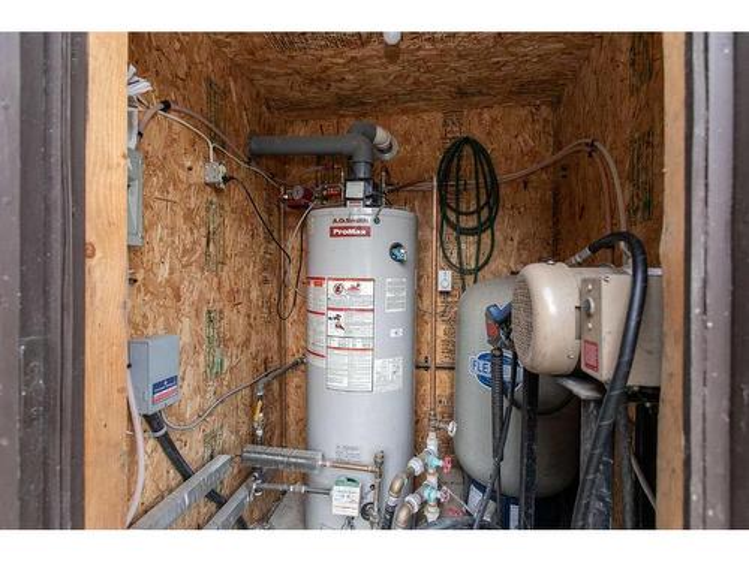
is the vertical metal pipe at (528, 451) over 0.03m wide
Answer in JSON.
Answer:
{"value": true}
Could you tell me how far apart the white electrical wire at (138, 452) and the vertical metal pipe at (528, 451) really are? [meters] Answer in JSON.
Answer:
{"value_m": 1.31}
